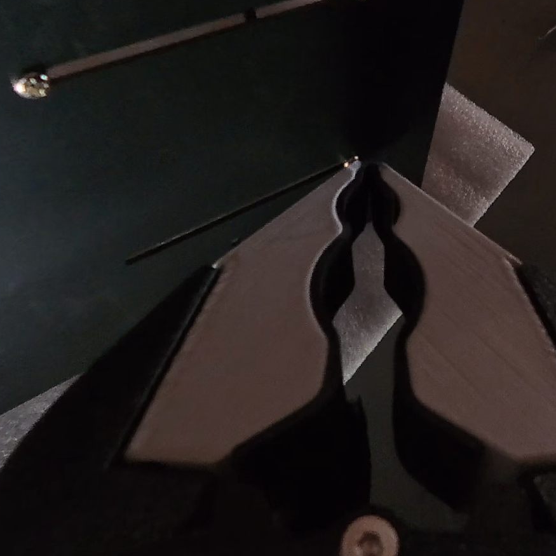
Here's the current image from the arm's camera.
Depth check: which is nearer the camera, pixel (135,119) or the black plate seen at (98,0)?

The black plate seen at (98,0)

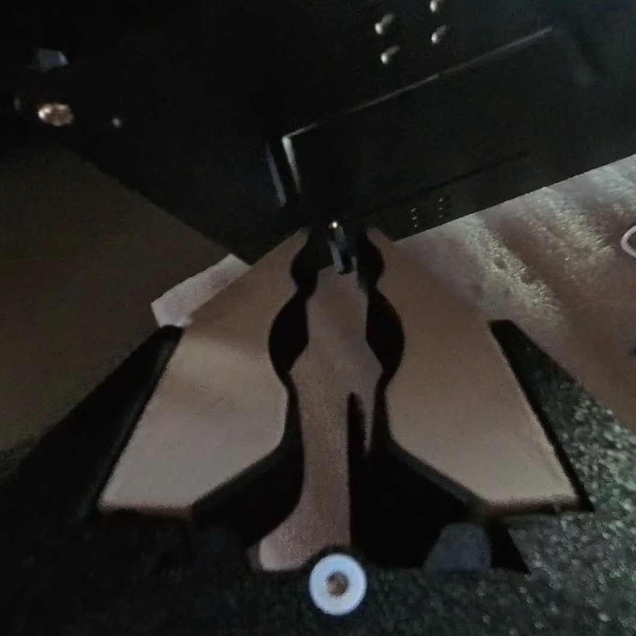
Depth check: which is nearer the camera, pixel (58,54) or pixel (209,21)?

Pixel (209,21)

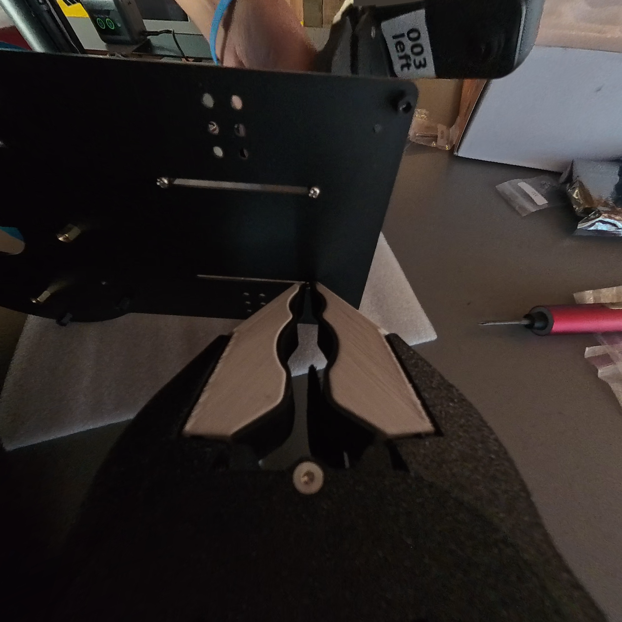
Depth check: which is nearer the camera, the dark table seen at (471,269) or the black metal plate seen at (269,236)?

The black metal plate

